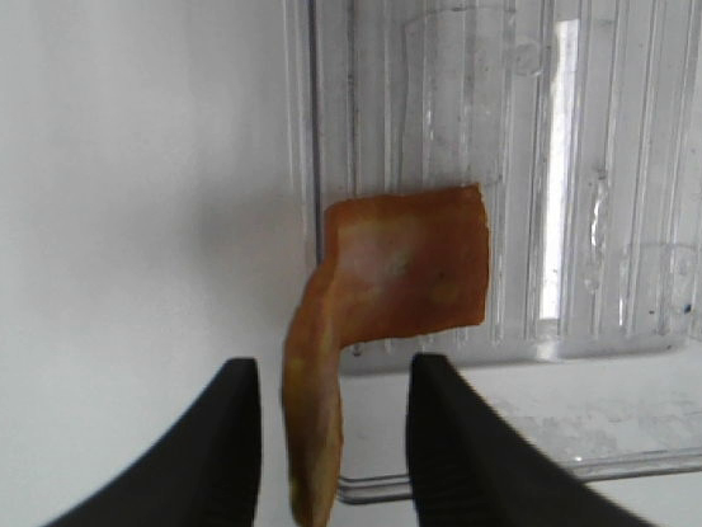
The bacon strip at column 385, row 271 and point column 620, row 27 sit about 9.6 centimetres from each other.
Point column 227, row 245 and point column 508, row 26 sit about 10.0 centimetres from each other.
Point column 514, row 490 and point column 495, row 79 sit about 12.9 centimetres from each other.
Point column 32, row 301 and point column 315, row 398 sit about 10.9 centimetres from each other.
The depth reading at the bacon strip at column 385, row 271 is 18.2 centimetres.
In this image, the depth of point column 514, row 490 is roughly 7.9 centimetres.
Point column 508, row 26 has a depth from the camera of 17.4 centimetres.
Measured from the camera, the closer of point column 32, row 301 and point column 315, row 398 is point column 315, row 398.
